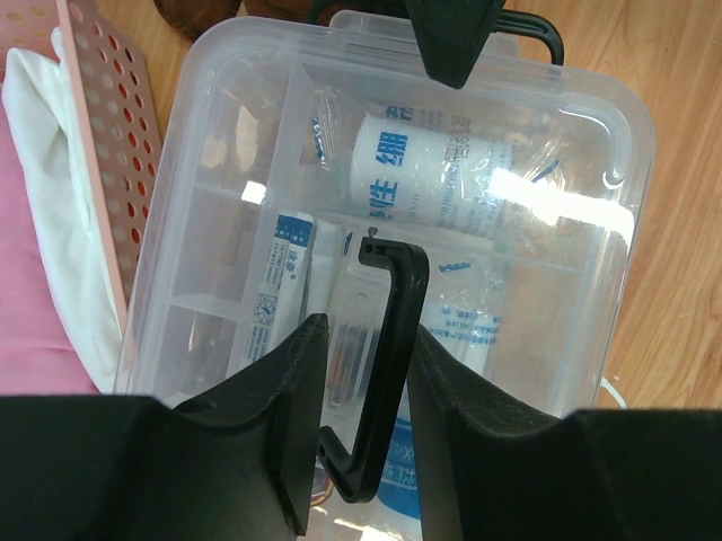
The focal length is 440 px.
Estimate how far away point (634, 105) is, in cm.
14.4
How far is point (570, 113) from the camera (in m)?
0.148
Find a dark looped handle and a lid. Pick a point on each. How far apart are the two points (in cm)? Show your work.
Dark looped handle: pixel (354, 473), depth ≈ 11.9 cm
Lid: pixel (314, 140), depth ≈ 15.9 cm
Gap across the image ≈ 10.4 cm
Depth gap = 15.9 − 11.9 = 4.0 cm
Distance = √(gap across the image² + depth gap²) = √(10.4² + 4.0²) = 11.1 cm
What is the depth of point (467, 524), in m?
0.064
